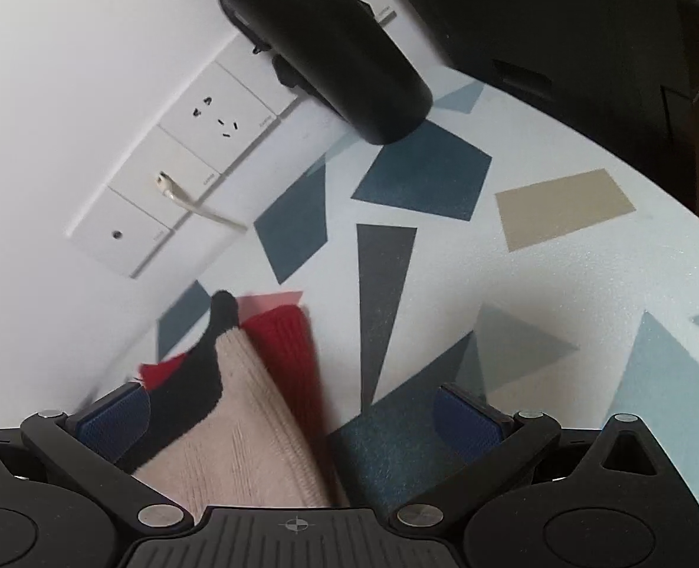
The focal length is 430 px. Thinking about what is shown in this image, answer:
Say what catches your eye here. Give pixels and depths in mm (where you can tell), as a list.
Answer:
- sweater [248,420]
- black bottle [312,42]: 305 mm

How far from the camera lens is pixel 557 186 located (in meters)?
0.252

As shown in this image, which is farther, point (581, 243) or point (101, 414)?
point (581, 243)

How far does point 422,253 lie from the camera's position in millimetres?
299

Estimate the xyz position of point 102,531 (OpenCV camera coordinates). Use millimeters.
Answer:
(-31, 33, 44)

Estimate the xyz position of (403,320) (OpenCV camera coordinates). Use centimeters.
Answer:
(3.5, 2.3, 28.2)

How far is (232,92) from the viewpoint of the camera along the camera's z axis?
0.381 m

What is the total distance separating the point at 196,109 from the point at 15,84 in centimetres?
18.7

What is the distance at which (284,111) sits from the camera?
0.413 meters

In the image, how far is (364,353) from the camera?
287mm

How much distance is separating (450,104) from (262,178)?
0.208 metres

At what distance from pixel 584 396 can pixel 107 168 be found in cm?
43.6

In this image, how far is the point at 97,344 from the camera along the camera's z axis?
48.9 centimetres

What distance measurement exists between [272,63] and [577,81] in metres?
0.271

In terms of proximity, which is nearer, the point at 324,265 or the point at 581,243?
the point at 581,243

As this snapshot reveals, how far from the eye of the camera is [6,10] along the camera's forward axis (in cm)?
24.6

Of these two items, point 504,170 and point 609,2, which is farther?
point 504,170

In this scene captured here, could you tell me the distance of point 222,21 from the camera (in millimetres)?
340
